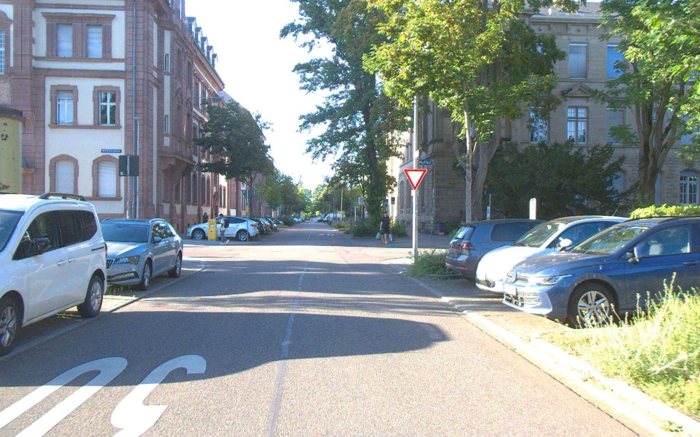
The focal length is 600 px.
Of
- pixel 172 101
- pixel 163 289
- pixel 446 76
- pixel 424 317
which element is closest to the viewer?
pixel 424 317

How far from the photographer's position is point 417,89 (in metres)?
17.3

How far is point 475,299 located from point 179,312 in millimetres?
5357

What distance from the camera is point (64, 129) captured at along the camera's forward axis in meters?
37.9

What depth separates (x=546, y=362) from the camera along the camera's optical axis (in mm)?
6522

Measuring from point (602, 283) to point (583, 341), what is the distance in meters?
1.37

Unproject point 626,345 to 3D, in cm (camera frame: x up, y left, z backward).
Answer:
(-111, -253, -544)

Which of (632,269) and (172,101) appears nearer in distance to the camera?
(632,269)

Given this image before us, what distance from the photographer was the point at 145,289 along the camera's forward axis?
1304 centimetres

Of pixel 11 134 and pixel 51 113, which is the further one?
pixel 51 113

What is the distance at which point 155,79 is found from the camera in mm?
39572

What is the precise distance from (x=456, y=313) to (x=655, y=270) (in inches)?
121

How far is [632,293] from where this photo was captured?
8.09m

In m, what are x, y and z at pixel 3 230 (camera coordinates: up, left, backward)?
(-0.13, 4.14, -7.19)

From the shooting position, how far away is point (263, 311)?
992 centimetres

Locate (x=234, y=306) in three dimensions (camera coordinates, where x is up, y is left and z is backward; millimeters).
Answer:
(-1465, 2003, -10410)

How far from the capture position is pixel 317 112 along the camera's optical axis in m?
45.8

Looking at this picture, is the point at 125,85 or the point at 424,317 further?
the point at 125,85

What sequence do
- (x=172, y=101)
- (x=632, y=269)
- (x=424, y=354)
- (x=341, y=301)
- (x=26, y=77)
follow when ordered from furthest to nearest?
(x=172, y=101), (x=26, y=77), (x=341, y=301), (x=632, y=269), (x=424, y=354)

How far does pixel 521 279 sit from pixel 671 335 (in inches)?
128

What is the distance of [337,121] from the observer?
144 ft

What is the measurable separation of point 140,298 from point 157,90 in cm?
3210

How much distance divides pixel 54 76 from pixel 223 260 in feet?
75.8
